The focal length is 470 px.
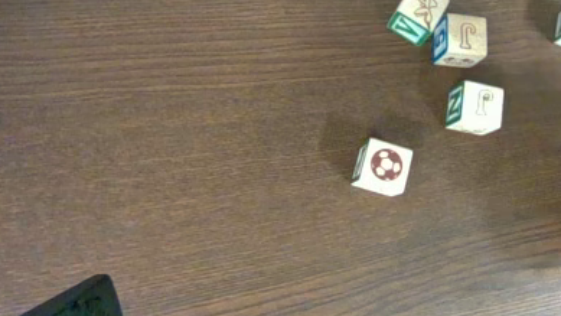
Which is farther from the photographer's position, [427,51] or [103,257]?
[427,51]

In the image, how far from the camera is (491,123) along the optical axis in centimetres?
30.8

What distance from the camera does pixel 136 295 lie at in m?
0.312

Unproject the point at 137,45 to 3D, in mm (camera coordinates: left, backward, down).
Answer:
(97, -336, -78)

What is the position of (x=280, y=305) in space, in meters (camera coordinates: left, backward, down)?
(-0.001, -0.314, 0.096)

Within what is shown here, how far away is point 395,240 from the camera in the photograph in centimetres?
32.3

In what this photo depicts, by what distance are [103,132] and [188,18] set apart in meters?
0.097

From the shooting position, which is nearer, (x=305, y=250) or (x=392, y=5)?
(x=305, y=250)

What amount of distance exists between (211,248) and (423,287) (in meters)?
0.146

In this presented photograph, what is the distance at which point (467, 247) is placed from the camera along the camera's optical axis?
0.325 meters

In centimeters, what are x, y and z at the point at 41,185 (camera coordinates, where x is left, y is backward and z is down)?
(14.8, -31.9, 1.7)

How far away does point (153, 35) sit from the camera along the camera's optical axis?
33.8 cm

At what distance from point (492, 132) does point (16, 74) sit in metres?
0.334

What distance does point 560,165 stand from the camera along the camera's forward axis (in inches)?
13.28

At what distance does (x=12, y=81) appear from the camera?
12.93 inches

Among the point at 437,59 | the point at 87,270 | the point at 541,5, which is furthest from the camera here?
the point at 541,5

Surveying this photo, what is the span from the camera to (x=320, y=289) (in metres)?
0.316

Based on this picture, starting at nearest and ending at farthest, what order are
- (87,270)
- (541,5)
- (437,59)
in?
(87,270)
(437,59)
(541,5)

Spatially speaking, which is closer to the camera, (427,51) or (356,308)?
(356,308)

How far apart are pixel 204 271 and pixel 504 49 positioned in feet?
0.915

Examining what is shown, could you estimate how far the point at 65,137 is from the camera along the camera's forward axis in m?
0.324

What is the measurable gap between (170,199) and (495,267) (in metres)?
0.231

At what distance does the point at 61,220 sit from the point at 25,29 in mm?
130
